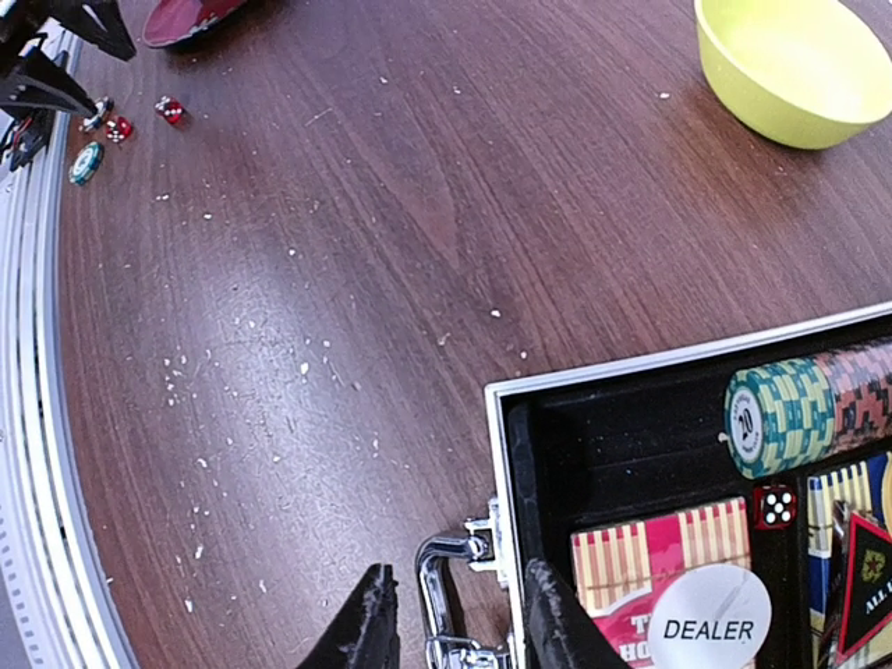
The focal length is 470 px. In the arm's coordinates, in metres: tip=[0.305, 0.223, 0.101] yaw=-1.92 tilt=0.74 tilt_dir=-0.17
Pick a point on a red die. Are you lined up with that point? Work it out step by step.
Red die: pixel (169, 108)
Where the gripper would land if lowered straight down: (488, 546)
Gap right in the picture: about -0.221 m
Gap up in the picture: about 0.267 m
Picture right, in the arm's axes = (cos(yaw), sin(yaw)) = (cos(-1.92), sin(-1.92)) = (-0.342, -0.940)
Picture up, in the arm's axes = (-sin(yaw), cos(yaw)) = (0.940, -0.342)
Move = gap right * picture right + gap up * picture up = -0.221 * (-0.342, -0.940) + 0.267 * (0.940, -0.342) = (0.327, 0.116) m
Target = tip + move = (0.305, 0.223) + (0.327, 0.116) = (0.632, 0.339) m
Distance to move = sqrt(0.327^2 + 0.116^2) = 0.347 m
Lined up (within 0.02 m)? 0.347 >= 0.02, so no
